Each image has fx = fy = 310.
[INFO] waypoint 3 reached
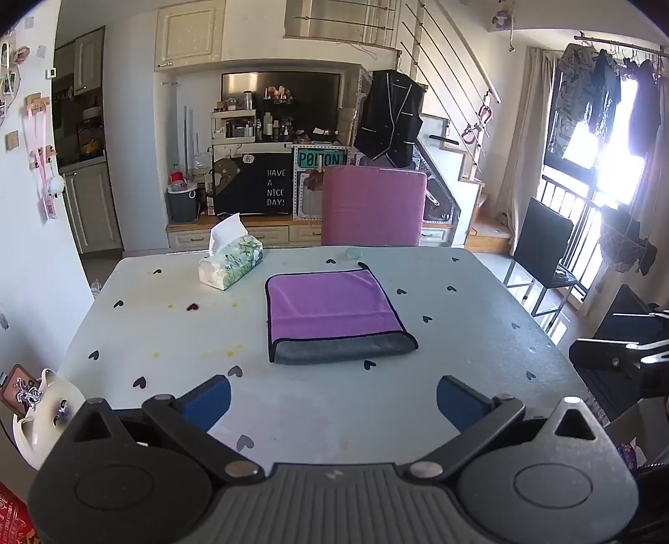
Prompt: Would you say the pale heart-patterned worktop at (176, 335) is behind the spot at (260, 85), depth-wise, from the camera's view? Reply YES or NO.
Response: NO

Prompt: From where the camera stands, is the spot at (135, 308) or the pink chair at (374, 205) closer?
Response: Looks like the spot at (135, 308).

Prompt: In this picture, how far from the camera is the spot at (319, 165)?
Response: Roughly 7ft.

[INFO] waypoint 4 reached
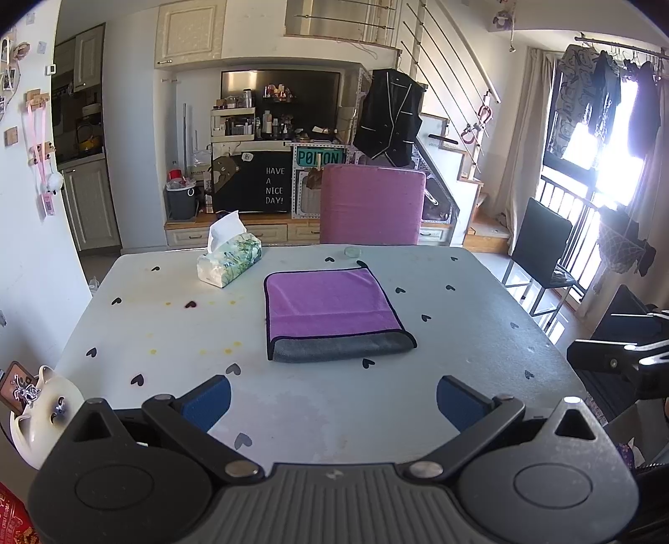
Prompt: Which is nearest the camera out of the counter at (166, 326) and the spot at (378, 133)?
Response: the counter at (166, 326)

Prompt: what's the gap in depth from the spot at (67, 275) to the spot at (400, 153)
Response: 3ft behind.

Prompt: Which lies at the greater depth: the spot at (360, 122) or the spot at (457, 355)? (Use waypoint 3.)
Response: The spot at (360, 122) is further.

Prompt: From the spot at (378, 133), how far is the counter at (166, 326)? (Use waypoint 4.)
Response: Estimated: 6ft.

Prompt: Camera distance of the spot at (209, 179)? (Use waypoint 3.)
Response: I'd estimate 7ft.

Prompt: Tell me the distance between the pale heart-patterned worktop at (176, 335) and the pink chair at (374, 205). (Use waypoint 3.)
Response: My estimate is 6ft.

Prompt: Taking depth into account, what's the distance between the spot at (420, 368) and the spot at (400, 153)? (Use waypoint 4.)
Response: That's roughly 6ft.

